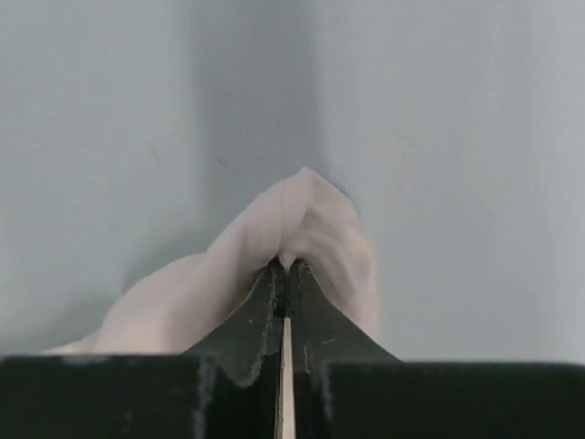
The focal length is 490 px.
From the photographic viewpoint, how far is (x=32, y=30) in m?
0.13

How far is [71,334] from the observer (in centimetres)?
15.9

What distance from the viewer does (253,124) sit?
0.465 feet

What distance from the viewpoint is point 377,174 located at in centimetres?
14.6

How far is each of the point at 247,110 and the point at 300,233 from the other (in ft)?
0.13

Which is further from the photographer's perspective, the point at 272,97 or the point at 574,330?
the point at 574,330

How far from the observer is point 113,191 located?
0.481 ft

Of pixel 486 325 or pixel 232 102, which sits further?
pixel 486 325

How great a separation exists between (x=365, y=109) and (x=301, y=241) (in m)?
0.04

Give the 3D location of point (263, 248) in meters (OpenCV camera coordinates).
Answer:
(-0.009, 0.009, 0.144)

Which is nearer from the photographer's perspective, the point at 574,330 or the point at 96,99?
the point at 96,99

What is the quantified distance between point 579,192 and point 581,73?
3.6 cm

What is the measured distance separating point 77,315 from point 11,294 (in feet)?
0.07

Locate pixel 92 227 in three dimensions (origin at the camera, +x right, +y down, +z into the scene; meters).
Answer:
(-0.062, 0.002, 0.149)

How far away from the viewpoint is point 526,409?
0.03 metres

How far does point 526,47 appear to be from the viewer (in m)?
0.14

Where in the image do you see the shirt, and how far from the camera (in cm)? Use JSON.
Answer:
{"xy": [316, 225], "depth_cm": 14.5}

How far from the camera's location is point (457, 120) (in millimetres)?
142
